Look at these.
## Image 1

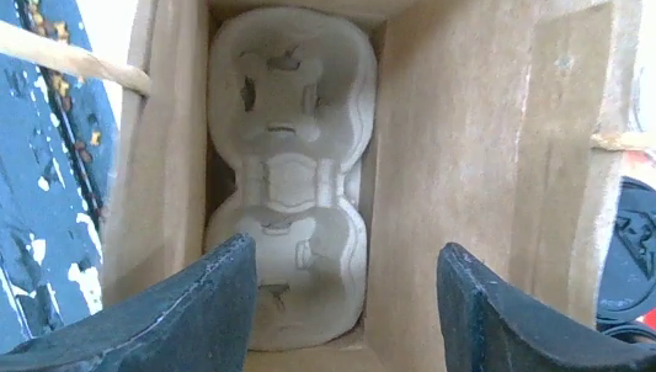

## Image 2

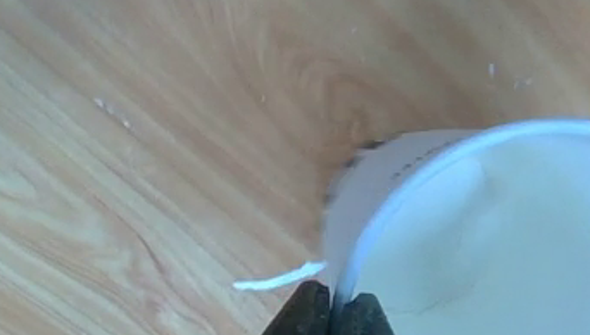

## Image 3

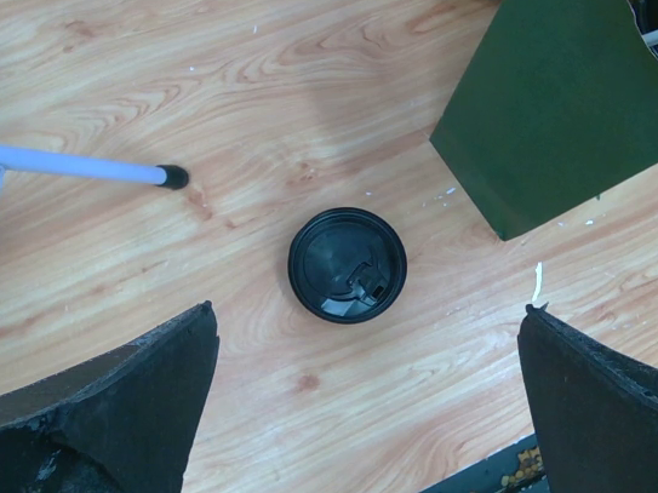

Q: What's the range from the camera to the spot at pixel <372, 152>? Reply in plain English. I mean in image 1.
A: From where the picture was taken, the spot at pixel <372, 152> is about 0.345 m away.
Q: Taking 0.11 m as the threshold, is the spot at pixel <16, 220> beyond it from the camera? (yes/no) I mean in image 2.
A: yes
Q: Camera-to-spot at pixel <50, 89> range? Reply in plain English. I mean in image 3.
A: The distance between the lens and the spot at pixel <50, 89> is 0.453 m.
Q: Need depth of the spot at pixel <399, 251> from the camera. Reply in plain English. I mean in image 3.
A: The distance between the lens and the spot at pixel <399, 251> is 0.413 m.
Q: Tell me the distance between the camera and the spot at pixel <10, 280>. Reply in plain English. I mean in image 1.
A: In camera coordinates, the spot at pixel <10, 280> has a depth of 0.363 m.
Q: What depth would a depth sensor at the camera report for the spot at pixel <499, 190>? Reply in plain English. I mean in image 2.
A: The spot at pixel <499, 190> has a depth from the camera of 0.218 m.
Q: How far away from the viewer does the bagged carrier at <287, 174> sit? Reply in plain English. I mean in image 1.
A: The distance between the lens and the bagged carrier at <287, 174> is 0.337 m.
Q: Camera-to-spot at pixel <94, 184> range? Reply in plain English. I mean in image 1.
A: The distance between the camera and the spot at pixel <94, 184> comes out to 0.376 m.
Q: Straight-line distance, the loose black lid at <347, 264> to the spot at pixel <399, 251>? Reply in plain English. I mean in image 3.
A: The loose black lid at <347, 264> and the spot at pixel <399, 251> are 0.043 m apart.
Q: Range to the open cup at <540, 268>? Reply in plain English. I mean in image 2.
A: The distance from the camera to the open cup at <540, 268> is 0.201 m.
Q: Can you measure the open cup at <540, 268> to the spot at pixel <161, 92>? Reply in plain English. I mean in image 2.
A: Straight-line distance, the open cup at <540, 268> to the spot at pixel <161, 92>: 0.126 m.
